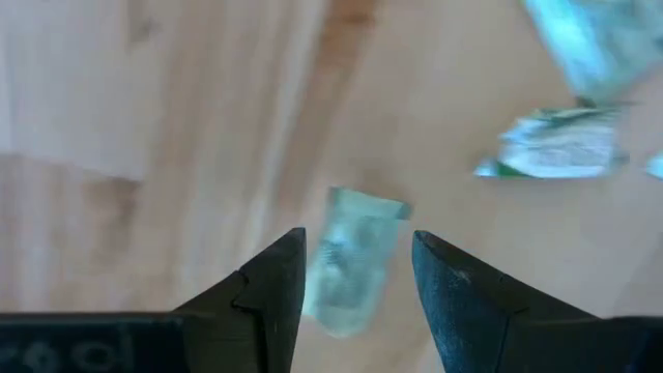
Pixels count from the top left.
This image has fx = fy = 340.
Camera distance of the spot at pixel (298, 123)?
roughly 4 inches

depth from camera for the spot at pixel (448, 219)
roughly 5 inches

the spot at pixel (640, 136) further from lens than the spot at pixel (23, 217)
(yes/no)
yes

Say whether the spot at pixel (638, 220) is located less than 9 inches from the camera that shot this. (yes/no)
yes

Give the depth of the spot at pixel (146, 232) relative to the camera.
roughly 5 inches

